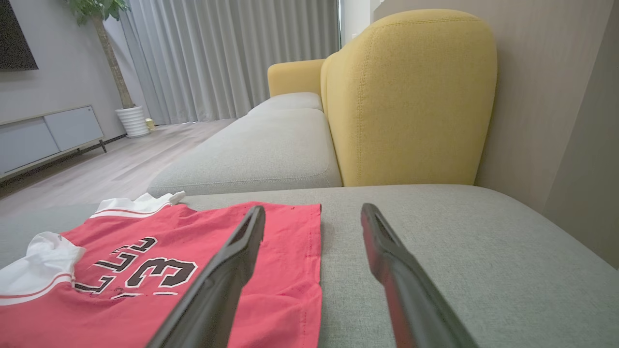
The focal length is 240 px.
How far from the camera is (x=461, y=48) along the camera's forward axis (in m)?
0.439

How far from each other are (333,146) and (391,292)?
2.938ft

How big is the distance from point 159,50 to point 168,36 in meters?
0.237

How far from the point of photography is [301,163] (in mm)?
667

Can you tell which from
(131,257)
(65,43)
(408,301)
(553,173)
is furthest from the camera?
(65,43)

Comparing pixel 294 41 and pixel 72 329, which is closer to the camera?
pixel 72 329

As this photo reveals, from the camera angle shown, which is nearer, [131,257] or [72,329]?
[72,329]

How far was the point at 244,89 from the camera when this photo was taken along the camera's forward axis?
3.526 m

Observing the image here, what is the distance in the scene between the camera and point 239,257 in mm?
83

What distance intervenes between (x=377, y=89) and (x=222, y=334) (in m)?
0.508

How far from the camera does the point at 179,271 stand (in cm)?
26.3

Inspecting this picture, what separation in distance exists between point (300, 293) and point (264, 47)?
379.3 cm

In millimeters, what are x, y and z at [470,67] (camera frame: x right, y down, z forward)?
(310, -243, 449)

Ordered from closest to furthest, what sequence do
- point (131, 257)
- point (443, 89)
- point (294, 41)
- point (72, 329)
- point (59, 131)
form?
point (72, 329) < point (131, 257) < point (443, 89) < point (59, 131) < point (294, 41)

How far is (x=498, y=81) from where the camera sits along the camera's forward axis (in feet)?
1.576

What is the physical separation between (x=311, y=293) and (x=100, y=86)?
3.901m

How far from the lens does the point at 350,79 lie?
516 mm

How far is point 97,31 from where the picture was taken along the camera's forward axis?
2.568 metres

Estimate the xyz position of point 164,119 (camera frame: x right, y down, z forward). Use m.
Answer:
(-2.309, -1.180, 3.731)

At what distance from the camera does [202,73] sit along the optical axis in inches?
135.06

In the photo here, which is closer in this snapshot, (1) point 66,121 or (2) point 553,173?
(2) point 553,173

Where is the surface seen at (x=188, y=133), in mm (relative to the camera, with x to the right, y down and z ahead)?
(-1518, -757, 2968)

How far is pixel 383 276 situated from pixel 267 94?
12.682ft
